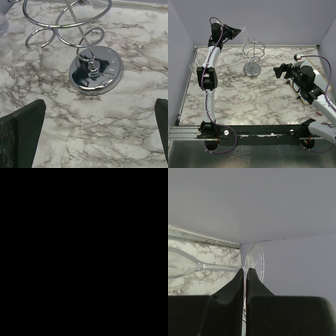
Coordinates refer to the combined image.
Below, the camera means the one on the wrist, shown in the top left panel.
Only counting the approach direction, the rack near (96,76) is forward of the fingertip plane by 227 millimeters.
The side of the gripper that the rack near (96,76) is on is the left.
